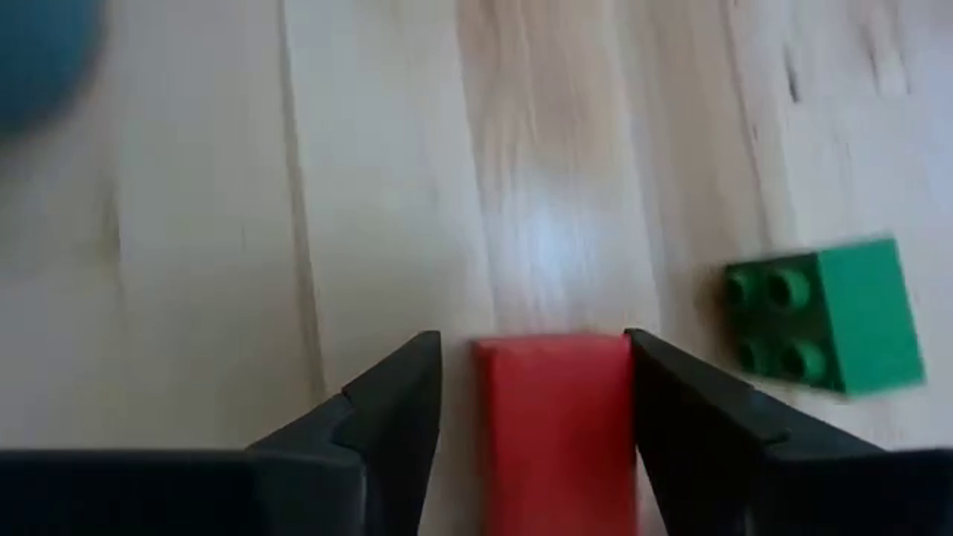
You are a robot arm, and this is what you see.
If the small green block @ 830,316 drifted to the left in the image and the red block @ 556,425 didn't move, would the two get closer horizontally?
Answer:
yes
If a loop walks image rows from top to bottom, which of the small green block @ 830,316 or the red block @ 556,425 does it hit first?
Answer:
the small green block
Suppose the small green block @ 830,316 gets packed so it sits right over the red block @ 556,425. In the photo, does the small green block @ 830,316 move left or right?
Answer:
left
